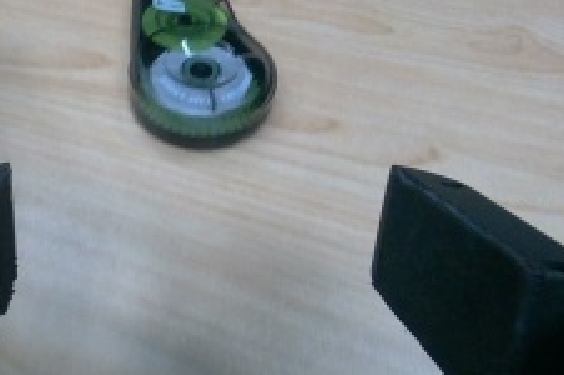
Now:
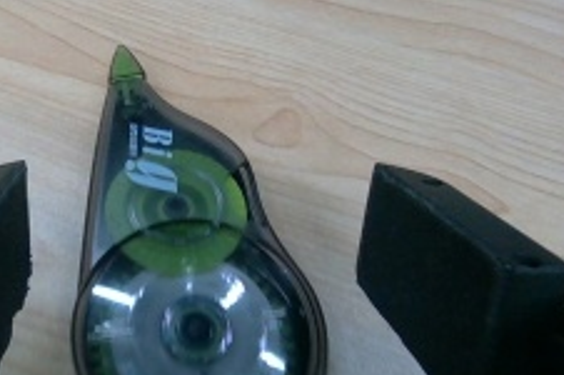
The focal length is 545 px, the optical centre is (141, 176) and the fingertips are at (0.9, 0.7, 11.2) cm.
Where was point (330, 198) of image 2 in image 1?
[282, 29]
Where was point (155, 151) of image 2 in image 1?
out of view
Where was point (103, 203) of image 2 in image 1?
[141, 22]
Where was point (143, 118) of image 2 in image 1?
out of view
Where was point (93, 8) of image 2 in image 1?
out of view
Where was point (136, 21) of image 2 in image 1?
out of view
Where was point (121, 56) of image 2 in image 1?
out of view
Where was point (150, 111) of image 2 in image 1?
out of view
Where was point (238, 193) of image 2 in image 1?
[220, 12]
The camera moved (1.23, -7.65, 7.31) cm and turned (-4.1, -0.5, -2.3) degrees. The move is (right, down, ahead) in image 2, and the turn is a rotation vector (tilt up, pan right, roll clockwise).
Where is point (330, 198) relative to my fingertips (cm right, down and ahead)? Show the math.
Same point in image 1: (282, 29)
Lens distortion: small
Corrected for the turn = (282, 29) rotated by (4.1, 0.5, 2.3) degrees = (297, -8)
Shift in y = -8 - 198 = -206 px
Pixels from centre = -8 - 176 = -184 px
Depth = (focal length * move down - pixels from centre * move ahead) / shift = (545 * (-7.65) - (-184) * 7.31) / (-206) = (-4169.25 - (-1345.04)) / (-206) = -2824.21 / (-206) = 13.7 cm
Right of the camera = (x - centre x) * depth / focal length = (330 - 141) * 13.7 / 545 = 4.8 cm
Down from the camera = (y - centre y) * depth / focal length = (198 - 176) * 13.7 / 545 = 0.6 cm
Offset = (right, down, depth) - fingertips = (4.8, 0.6, 13.7) - (0.9, 0.7, 11.2) = (3.9, -0.1, 2.5) cm
Between the fingers? no
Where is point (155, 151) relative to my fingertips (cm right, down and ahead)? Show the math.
Same point in image 1: out of view, so can't triangulate
Estimated depth ≈ 12.5 cm
Right of the camera = (x - centre x) * depth / focal length = (155 - 141) * 12.5 / 545 = 0.3 cm
Down from the camera = (y - centre y) * depth / focal length = (151 - 176) * 12.5 / 545 = -0.6 cm
Offset = (right, down, depth) - fingertips = (0.3, -0.6, 12.5) - (0.9, 0.7, 11.2) = (-0.6, -1.3, 1.3) cm
Between the fingers? no
